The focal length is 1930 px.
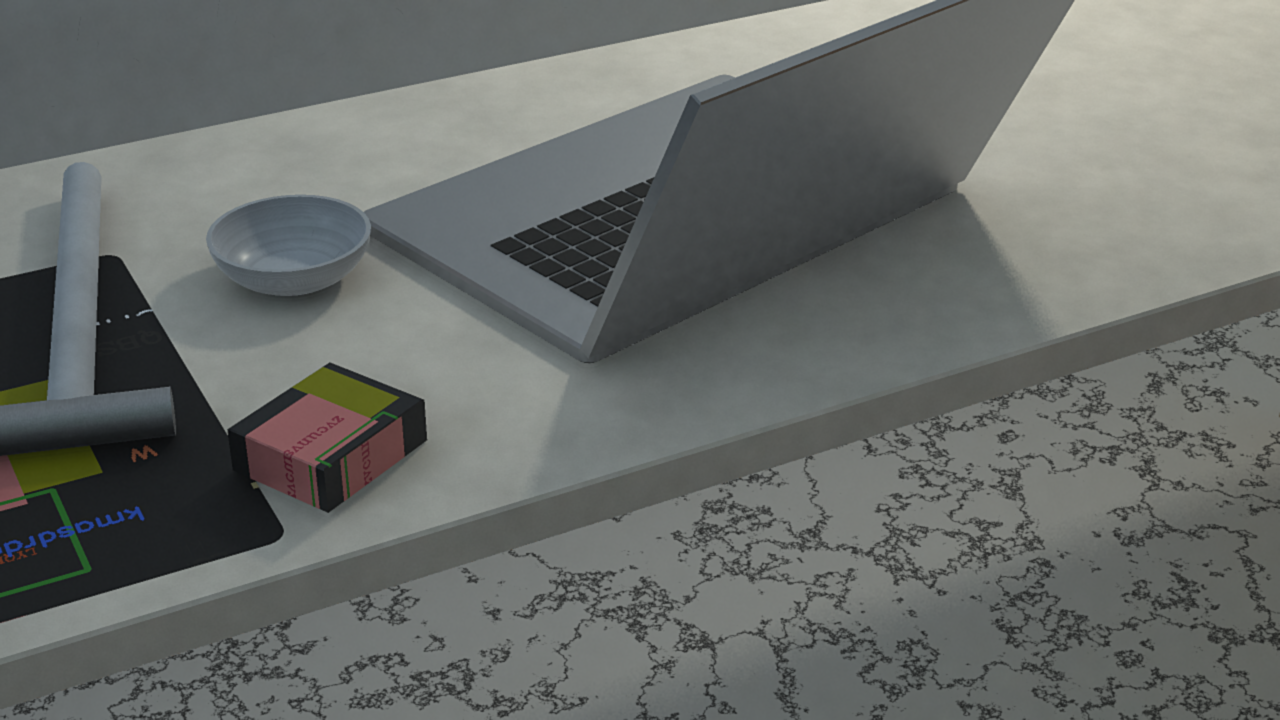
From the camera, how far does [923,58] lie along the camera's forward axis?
1098 mm

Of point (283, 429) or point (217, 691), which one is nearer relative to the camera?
point (283, 429)

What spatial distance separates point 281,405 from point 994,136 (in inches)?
23.39

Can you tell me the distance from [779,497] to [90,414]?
3.713 feet

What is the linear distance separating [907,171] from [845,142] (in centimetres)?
11.5

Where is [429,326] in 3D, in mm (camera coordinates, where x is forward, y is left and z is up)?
(1156, 126, 20)

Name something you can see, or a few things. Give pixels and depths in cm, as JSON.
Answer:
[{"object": "hammer", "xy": [75, 349], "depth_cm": 108.5}, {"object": "bowl", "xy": [289, 243], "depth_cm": 122.9}]

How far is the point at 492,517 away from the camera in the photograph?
1001 mm

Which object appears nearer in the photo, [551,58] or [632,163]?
[632,163]

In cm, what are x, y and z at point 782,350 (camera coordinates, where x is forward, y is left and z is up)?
(113.4, -8.4, 0.6)

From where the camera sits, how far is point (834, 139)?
1103mm

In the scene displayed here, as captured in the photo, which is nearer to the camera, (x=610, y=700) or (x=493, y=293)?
(x=493, y=293)

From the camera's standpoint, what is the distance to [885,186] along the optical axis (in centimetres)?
121.6

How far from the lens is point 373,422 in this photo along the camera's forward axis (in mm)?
1018

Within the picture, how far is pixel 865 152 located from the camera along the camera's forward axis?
1.150 meters

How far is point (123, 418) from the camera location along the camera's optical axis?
40.78 inches

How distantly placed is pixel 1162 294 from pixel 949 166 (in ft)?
0.542

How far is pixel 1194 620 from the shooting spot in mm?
1896
